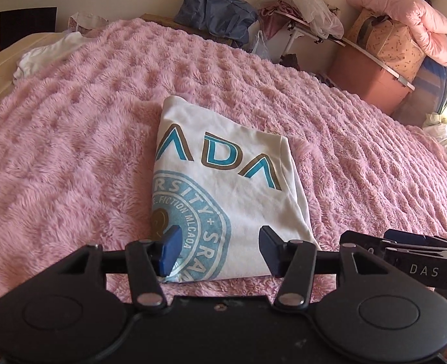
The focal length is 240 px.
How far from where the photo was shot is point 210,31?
4.433 feet

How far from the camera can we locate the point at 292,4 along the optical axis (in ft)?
3.903

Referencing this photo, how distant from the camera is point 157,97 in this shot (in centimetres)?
46.0

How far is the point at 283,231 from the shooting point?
1.046 feet

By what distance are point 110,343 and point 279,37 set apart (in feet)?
6.459

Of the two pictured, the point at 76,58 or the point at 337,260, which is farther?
the point at 76,58

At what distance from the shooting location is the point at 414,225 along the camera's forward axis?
0.479m

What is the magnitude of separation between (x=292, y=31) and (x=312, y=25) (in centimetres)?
24.3

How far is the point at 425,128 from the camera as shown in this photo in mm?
1161

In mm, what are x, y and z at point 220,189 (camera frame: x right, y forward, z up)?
(-5, 336, -11)

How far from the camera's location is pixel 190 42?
0.763 meters

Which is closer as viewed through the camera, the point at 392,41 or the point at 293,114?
the point at 293,114

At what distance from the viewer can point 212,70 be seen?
0.623 m

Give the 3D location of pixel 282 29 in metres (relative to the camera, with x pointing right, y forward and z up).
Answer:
(0.455, 1.538, 1.162)

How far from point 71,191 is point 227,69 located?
0.586 meters

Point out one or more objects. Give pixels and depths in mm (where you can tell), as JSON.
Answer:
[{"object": "pink fluffy blanket", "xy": [52, 162], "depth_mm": 260}, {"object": "small folding table", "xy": [308, 29]}, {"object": "crumpled white garment", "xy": [43, 54], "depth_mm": 500}, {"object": "dark blue bag", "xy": [214, 9], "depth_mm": 1277}, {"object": "brown storage box", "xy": [373, 81], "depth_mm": 1276}, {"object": "white T-shirt", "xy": [224, 187], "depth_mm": 339}]

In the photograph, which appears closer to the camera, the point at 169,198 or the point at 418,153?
the point at 169,198

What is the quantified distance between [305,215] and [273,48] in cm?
168.2
